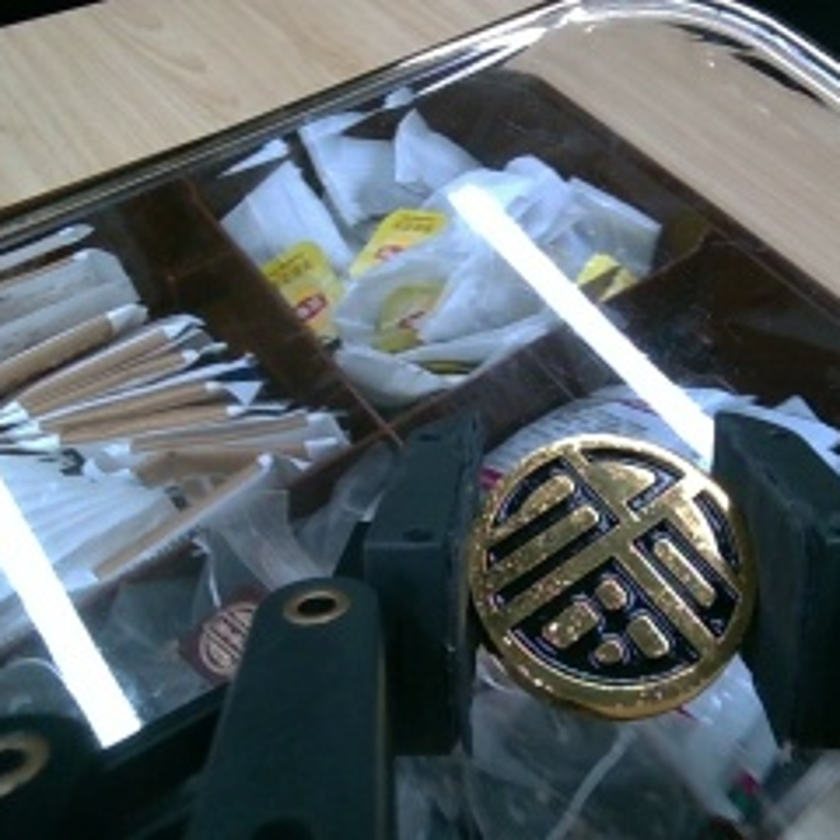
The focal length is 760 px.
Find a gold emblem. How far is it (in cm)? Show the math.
Position in the image: (610, 554)
Endpoints: (572, 702), (651, 444)
Size in pixels = √((651 − 572)² + (702 − 444)²) = 270 px
Actual size ≈ 3.3 cm
Depth = focal length × actual size / size in pixels = 760 × 3.3 / 270 = 9.3 cm
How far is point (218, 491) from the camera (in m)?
0.183
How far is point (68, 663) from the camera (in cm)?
15.7
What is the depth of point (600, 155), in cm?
26.8
